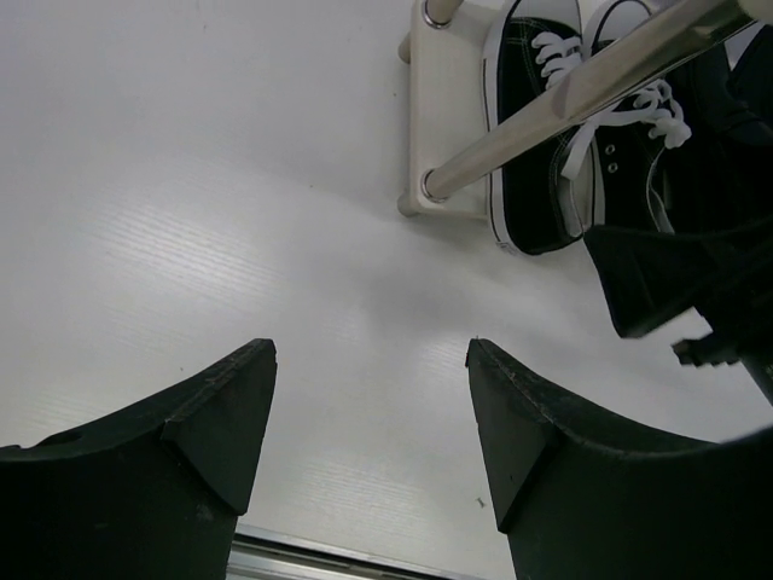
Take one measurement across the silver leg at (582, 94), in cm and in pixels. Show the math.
True span ≈ 2.3 cm
Endpoints: (570, 74), (593, 113)
Apparent span = sqrt((593 - 570)^2 + (113 - 74)^2) = 45 px
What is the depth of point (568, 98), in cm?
24.4
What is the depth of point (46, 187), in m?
0.363
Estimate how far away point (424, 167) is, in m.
0.402
